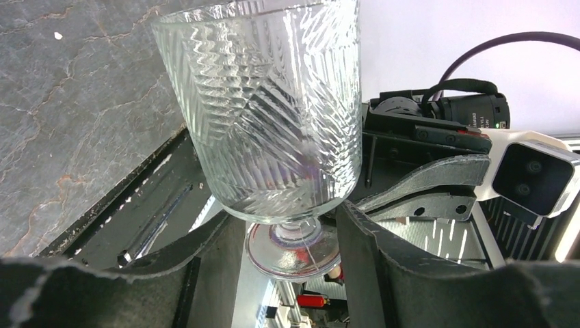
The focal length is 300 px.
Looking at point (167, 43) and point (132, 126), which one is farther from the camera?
point (132, 126)

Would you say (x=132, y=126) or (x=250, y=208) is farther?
(x=132, y=126)

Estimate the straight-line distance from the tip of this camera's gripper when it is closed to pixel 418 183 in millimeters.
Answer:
89

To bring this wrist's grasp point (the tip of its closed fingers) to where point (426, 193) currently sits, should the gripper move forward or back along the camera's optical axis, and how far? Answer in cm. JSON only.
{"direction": "forward", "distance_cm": 4.9}

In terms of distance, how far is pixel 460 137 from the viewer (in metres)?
0.200

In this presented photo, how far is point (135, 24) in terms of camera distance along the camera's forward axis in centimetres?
35.8

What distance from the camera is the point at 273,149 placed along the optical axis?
9.8cm

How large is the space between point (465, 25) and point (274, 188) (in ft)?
2.429

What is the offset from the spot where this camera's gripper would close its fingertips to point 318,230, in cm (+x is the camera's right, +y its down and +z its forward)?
(1.4, 1.5, 0.1)

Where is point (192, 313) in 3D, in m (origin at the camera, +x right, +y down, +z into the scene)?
(-0.023, 0.034, 0.067)

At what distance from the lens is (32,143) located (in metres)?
0.244

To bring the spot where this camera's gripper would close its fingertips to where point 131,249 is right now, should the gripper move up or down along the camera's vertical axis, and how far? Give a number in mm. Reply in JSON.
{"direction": "down", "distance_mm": 78}

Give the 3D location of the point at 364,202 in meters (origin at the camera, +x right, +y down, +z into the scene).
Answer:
(0.039, 0.021, 0.166)

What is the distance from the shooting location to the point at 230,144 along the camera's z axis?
0.326 feet

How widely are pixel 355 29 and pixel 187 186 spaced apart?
0.399 metres

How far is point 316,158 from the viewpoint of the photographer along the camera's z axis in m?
0.103

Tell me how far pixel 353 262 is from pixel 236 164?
2.06 inches

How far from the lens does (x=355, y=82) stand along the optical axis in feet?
0.339

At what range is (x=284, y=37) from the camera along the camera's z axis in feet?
0.266

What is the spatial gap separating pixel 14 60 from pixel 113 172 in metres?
0.128

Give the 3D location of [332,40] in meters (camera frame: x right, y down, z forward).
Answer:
(0.011, -0.037, 0.088)

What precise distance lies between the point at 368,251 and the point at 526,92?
844 mm

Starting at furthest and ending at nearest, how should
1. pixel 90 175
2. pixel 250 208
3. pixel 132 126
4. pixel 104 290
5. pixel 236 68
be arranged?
pixel 132 126, pixel 90 175, pixel 250 208, pixel 236 68, pixel 104 290

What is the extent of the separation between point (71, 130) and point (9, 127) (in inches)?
1.93

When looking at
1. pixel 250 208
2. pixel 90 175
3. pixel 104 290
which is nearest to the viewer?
pixel 104 290

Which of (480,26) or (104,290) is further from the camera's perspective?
(480,26)

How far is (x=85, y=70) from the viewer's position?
292 mm
